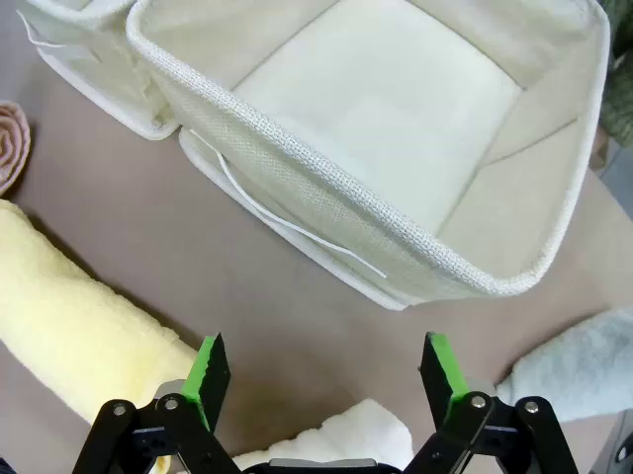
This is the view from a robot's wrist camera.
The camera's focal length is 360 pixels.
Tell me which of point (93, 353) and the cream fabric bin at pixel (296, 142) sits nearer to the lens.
The cream fabric bin at pixel (296, 142).

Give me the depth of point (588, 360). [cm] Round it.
21 centimetres.

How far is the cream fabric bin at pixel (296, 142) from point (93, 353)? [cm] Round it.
15 centimetres.

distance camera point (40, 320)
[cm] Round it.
15 centimetres.

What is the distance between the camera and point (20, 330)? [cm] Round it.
15 centimetres.

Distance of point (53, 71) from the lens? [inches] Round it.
10 inches.

